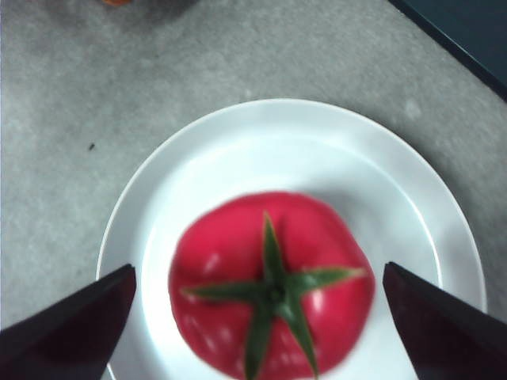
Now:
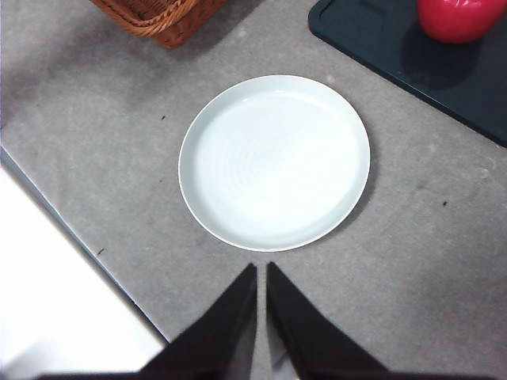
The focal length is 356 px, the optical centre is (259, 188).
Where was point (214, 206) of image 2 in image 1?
[161, 348]
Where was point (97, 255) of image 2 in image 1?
out of view
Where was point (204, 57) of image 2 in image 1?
[171, 29]
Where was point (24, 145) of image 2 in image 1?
out of view
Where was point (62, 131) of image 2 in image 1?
out of view
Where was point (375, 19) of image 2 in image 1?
out of view
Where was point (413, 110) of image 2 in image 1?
out of view
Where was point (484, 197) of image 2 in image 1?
out of view
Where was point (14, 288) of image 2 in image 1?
out of view
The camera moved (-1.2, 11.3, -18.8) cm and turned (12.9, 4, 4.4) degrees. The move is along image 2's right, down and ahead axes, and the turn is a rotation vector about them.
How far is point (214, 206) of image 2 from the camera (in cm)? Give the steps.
Match in image 1: (161, 348)
Lens distortion: small
Corrected for the turn = (161, 348) rotated by (-12.9, -4, -4.4) degrees = (135, 473)
Parallax in y = 473 - 206 = 267 px
Pixels from centre = 473 - 188 = 285 px
Depth = (focal length * move down - pixels from centre * move ahead) / parallax = (356 * 11.3 - 285 * (-18.8)) / 267 = (4022.8 - (-5358)) / 267 = 9380.8 / 267 = 35.1 cm
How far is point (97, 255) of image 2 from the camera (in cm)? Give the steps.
Match in image 1: out of view, so can't triangulate
Estimated depth ≈ 36.1 cm
